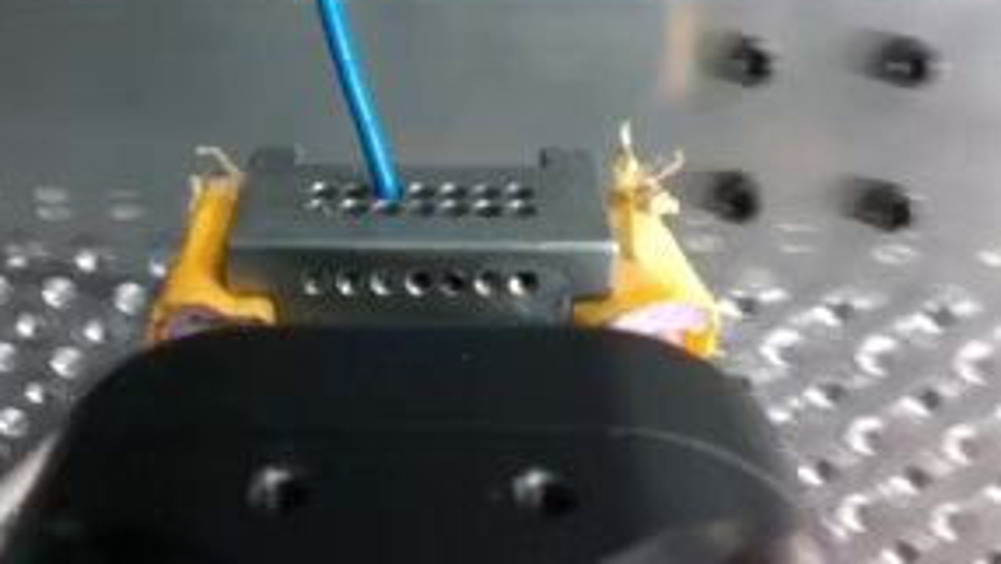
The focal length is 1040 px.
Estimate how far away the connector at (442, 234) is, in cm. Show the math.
Real size ≈ 4.3 cm
Edges: (232, 234), (610, 234)
Size in the image = 610 − 232 = 378 px
Distance = focal length × real size / size in the image = 1040 × 4.3 / 378 = 11.8 cm
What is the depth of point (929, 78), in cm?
21.1
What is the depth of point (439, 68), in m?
0.235
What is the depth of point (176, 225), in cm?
26.2
